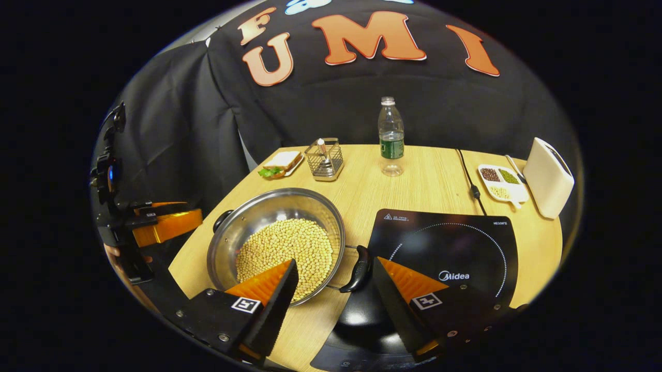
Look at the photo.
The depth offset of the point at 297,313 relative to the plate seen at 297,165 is -0.37 meters.
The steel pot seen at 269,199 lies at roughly 0.37 meters from the camera.
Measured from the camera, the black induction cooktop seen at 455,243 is 0.21 meters away.
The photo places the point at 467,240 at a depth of 0.21 meters.
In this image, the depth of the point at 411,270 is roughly 0.11 meters.
